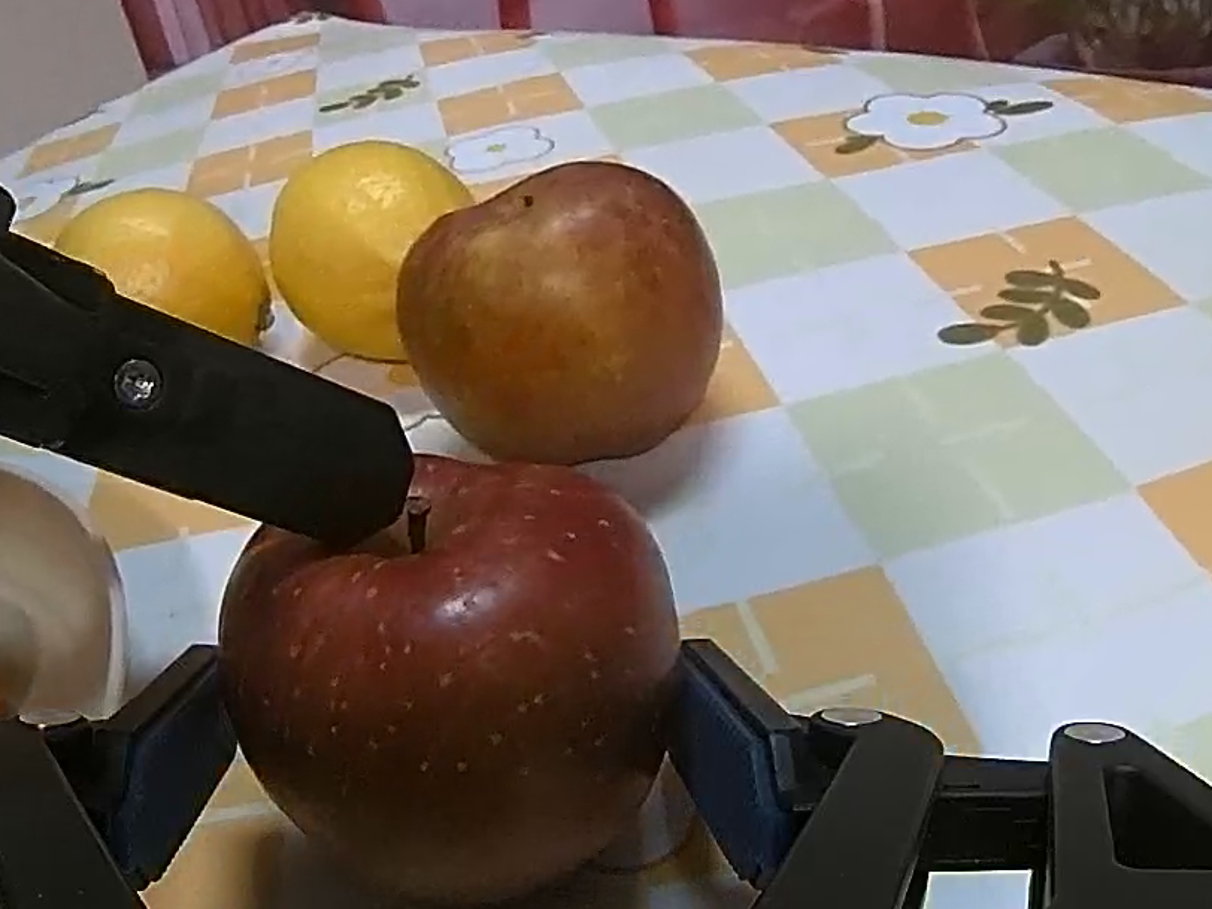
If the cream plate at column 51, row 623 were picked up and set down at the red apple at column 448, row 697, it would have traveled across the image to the right.
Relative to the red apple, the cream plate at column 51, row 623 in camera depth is farther.
